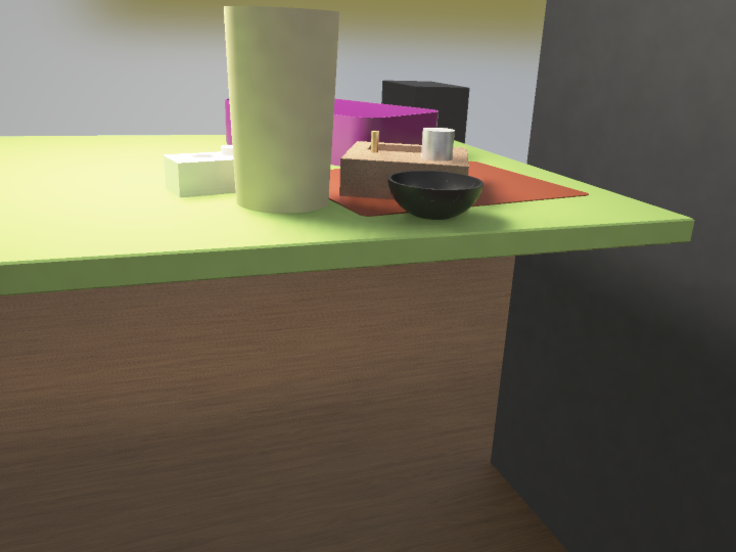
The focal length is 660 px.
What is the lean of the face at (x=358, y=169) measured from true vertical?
~0 deg
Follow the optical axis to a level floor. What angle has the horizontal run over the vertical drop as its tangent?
~70 deg
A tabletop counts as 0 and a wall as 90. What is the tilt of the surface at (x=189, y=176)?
~90 deg
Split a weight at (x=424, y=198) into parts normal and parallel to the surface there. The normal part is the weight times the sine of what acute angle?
~19 deg
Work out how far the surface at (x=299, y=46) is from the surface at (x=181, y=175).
~20.4 cm
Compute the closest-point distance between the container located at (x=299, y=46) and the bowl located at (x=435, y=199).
~6.4 cm
